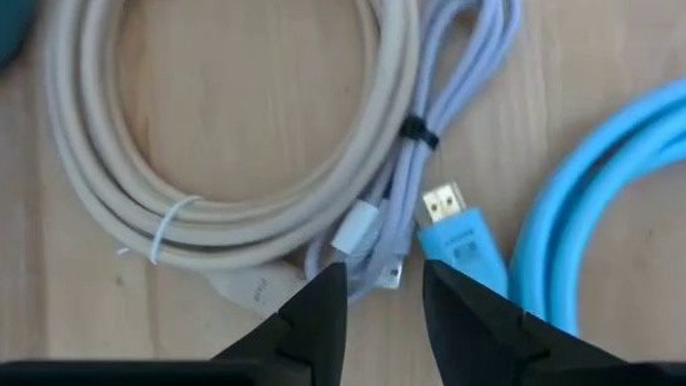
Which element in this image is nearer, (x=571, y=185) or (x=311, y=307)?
(x=311, y=307)

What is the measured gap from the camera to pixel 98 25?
14.9 cm

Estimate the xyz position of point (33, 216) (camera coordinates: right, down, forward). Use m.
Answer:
(-0.121, 0.009, 0.157)

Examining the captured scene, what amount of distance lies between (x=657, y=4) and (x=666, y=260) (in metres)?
0.078

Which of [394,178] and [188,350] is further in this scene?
[188,350]

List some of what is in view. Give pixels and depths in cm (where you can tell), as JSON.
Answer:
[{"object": "beige coil", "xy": [213, 129], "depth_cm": 14.6}, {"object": "thin grey USB cable", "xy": [435, 99]}, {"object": "USB plug", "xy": [457, 235], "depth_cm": 11.6}, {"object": "light blue cable", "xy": [619, 179]}]

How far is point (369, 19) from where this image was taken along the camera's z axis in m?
0.133

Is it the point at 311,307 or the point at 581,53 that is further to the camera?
the point at 581,53

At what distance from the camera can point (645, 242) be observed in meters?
0.122

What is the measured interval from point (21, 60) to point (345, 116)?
0.432 feet

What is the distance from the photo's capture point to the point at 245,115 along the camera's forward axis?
0.473 feet

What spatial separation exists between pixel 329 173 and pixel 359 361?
0.212 feet

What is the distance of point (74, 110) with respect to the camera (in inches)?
5.57

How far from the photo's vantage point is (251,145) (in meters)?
0.143

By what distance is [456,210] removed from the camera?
11.9 cm

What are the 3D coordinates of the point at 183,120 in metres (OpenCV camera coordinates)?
(-0.058, -0.026, 0.148)

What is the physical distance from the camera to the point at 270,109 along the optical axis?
14.3cm

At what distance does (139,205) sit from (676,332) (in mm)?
173
